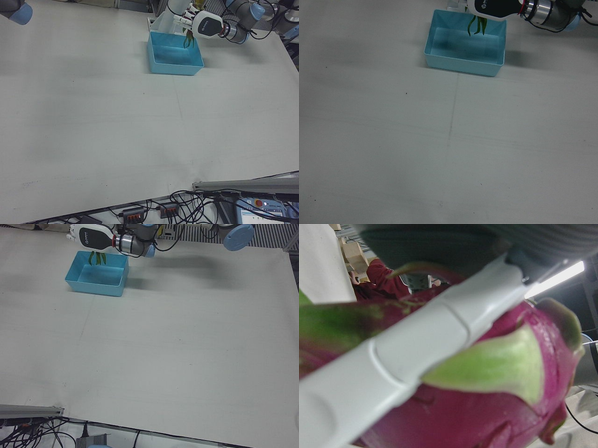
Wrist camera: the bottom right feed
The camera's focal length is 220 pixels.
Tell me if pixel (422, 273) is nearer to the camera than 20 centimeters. Yes
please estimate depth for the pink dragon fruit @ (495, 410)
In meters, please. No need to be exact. 0.08 meters
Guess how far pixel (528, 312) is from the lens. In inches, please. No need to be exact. 3 inches
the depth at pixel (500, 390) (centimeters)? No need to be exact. 8 centimeters
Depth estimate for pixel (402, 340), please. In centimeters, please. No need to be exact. 6 centimeters
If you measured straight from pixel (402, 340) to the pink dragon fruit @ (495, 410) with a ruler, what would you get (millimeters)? 44 millimeters
